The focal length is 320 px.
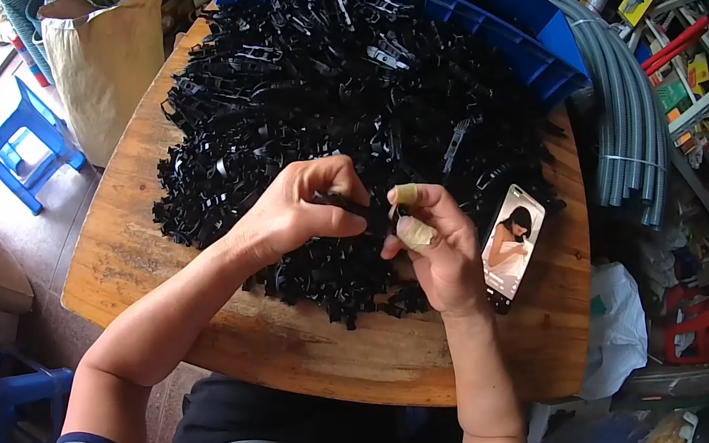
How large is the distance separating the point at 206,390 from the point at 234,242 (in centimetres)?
27.3

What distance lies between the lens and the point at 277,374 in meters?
0.294

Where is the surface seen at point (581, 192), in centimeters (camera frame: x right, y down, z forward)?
(42.9, -4.6, 49.0)

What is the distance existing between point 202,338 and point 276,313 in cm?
8.3

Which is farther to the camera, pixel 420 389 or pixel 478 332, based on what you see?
pixel 420 389

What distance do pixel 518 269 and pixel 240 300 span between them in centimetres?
33.9

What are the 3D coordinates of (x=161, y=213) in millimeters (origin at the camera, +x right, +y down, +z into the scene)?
(-212, -6, 308)

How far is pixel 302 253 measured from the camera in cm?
32.0

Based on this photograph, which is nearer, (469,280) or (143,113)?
(469,280)

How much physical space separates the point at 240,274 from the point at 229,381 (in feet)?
0.723

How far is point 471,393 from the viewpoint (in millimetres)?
288

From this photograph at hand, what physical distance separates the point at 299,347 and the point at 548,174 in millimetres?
467

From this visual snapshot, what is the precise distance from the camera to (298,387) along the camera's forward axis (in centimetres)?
29.6

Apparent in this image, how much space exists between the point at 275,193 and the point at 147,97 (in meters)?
0.289

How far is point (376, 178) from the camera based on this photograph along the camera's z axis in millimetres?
371

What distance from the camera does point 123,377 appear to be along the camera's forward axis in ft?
0.650

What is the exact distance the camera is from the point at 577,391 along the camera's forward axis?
1.246 ft

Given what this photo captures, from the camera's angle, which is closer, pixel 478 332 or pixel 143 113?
pixel 478 332

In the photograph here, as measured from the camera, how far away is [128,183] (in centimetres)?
31.2

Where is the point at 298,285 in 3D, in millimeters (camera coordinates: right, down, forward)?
(-57, 67, 322)

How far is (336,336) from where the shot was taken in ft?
1.059
